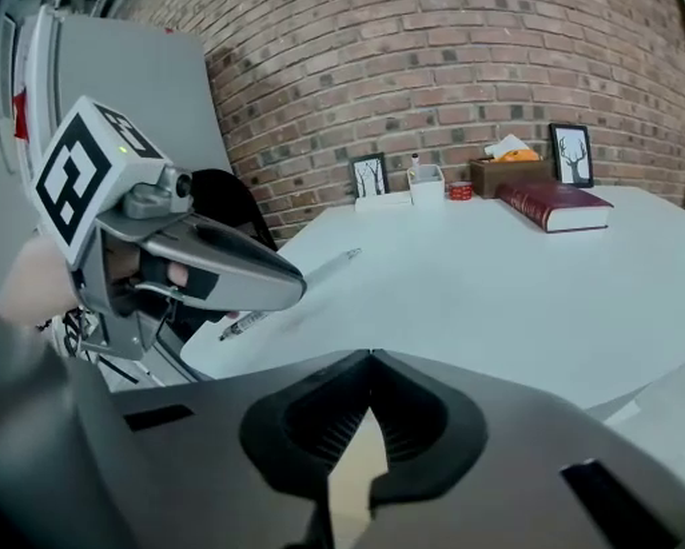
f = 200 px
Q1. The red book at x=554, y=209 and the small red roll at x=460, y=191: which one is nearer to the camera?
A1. the red book

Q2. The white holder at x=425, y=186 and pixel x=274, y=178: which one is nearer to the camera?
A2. the white holder at x=425, y=186

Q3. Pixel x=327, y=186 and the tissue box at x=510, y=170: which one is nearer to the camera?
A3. the tissue box at x=510, y=170

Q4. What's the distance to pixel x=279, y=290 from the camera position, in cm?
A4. 13 centimetres

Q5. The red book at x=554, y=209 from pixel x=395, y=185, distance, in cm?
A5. 45 centimetres

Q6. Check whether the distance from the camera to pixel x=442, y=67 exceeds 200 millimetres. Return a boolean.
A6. true

